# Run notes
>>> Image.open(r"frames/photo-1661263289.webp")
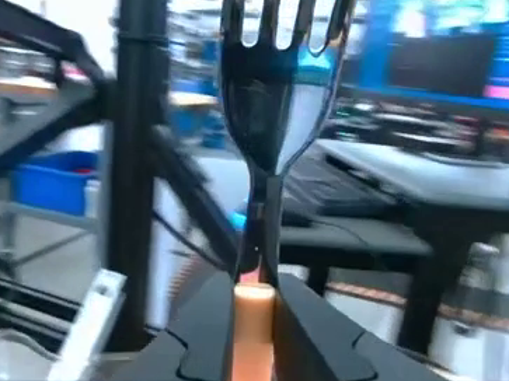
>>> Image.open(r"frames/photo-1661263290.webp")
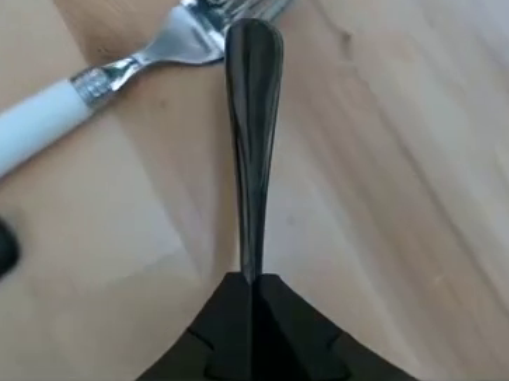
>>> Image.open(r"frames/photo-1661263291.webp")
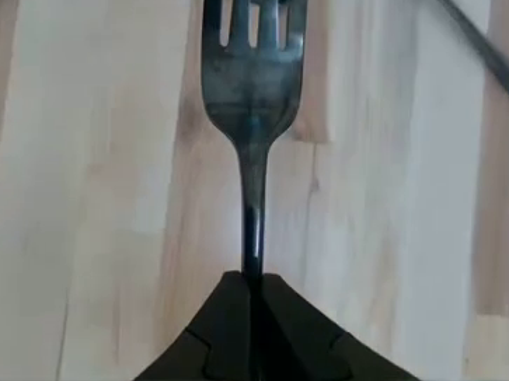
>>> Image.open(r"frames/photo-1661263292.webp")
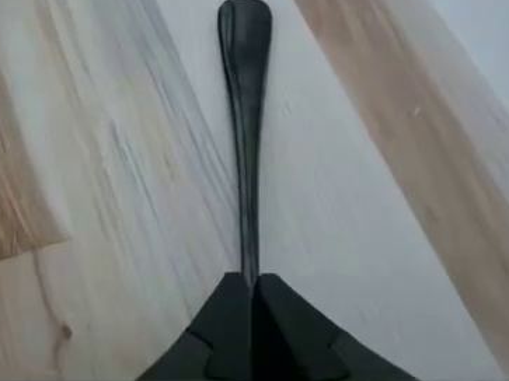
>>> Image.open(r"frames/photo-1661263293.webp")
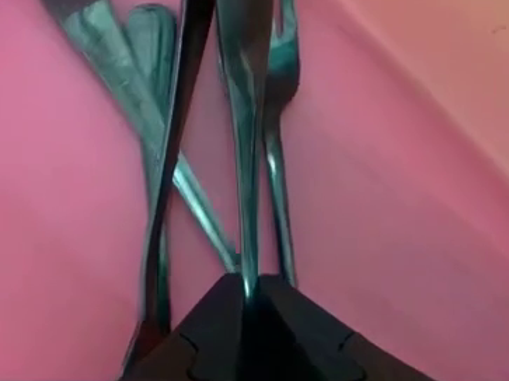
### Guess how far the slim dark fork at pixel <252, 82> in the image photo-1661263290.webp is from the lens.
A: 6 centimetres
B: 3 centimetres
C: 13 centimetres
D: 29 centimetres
C

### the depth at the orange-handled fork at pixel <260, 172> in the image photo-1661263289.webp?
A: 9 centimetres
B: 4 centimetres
A

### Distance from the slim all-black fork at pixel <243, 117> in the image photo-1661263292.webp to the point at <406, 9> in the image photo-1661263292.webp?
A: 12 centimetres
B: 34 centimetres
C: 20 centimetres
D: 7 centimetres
D

